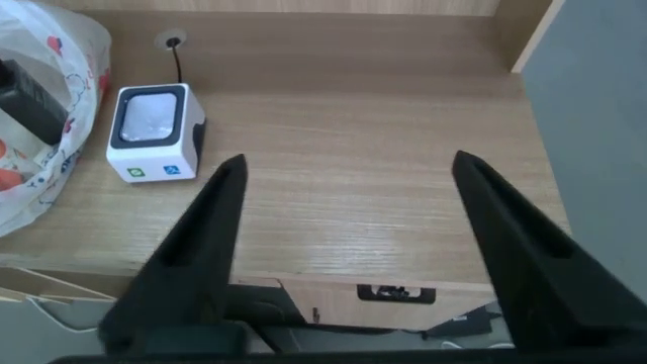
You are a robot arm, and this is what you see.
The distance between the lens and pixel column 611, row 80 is 150.5 cm.
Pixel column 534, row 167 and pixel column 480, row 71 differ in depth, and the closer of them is pixel column 534, row 167.
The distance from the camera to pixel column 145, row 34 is 56.9 cm.
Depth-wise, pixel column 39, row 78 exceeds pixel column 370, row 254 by 12.3 cm.
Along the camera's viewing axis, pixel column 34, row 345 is 94.6 cm out.
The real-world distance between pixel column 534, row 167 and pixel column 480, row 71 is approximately 17.7 cm.
